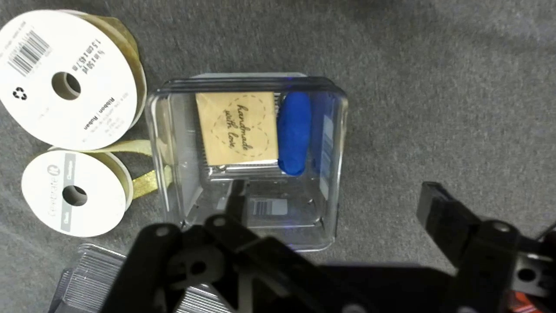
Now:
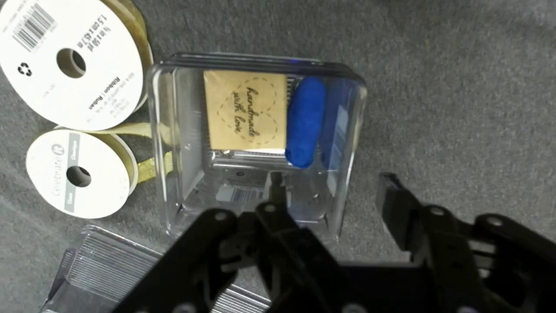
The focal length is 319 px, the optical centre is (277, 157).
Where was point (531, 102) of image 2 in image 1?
[499, 105]
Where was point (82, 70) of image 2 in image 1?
[77, 92]
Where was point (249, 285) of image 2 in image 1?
hidden
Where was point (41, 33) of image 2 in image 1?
[36, 58]
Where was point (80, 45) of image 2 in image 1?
[74, 68]
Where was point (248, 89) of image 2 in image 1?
[239, 106]
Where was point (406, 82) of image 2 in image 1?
[385, 91]
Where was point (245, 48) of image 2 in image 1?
[233, 65]
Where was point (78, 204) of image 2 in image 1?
[74, 224]
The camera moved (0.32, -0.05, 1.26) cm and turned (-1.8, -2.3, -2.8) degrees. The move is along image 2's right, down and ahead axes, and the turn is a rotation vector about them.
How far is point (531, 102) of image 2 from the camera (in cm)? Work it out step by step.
Same point in image 1: (499, 105)
Lens distortion: small
With the camera's turn undone = (499, 105) rotated by (1.8, 2.3, 2.8) degrees = (522, 105)
Parallax in x = 522 - 531 = -9 px, too small to triangulate
Depth by eye ≈ 24.5 cm
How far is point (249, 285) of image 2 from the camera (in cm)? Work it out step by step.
Same point in image 1: hidden, so can't triangulate
Depth by eye ≈ 33.6 cm
